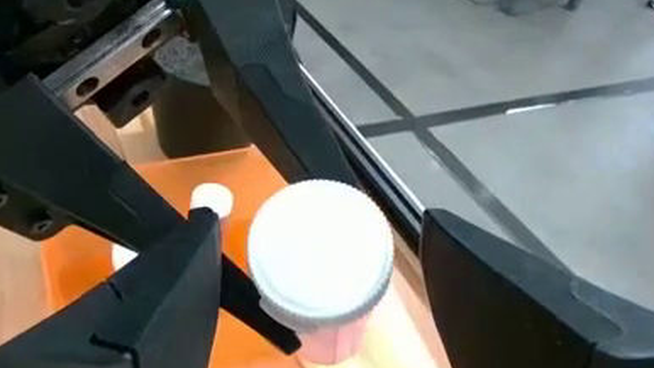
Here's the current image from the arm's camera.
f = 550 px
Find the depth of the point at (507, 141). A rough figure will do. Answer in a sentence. It's roughly 7 ft from the lens.
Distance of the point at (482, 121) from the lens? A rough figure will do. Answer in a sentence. It's about 7 ft away.
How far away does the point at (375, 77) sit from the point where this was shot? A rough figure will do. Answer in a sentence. The point at (375, 77) sits about 7 ft away.
